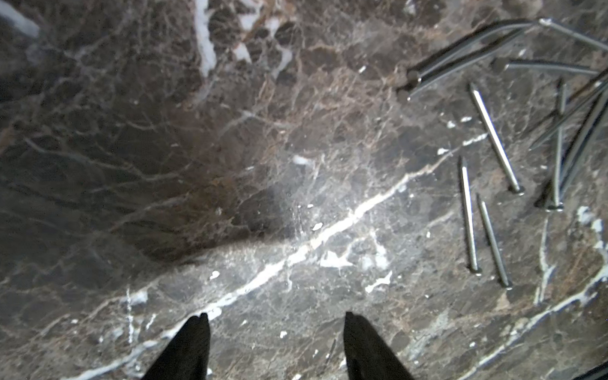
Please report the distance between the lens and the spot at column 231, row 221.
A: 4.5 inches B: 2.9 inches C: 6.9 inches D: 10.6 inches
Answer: A
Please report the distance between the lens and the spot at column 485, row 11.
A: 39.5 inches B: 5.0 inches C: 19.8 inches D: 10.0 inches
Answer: B
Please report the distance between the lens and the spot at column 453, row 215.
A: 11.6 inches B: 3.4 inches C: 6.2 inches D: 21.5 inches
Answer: C
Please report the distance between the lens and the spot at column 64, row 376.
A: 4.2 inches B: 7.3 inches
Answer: A
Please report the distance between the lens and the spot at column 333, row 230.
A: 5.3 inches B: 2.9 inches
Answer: A
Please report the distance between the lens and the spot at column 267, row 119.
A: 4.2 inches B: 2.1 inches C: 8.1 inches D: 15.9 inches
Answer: A
